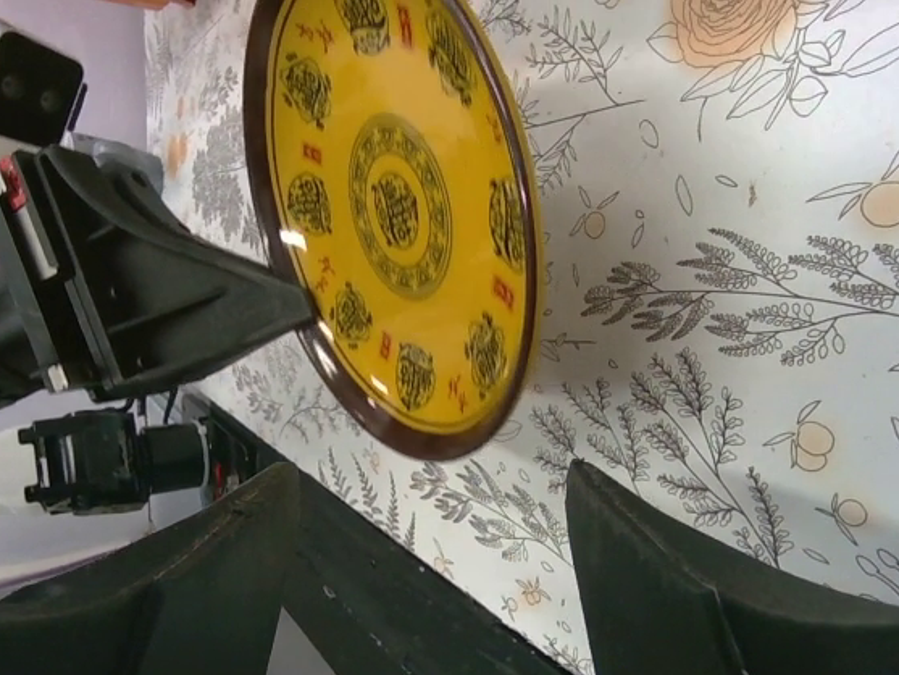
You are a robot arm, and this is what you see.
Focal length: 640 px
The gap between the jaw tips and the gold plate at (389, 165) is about 95 mm.
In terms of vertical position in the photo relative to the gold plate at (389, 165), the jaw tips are further down.
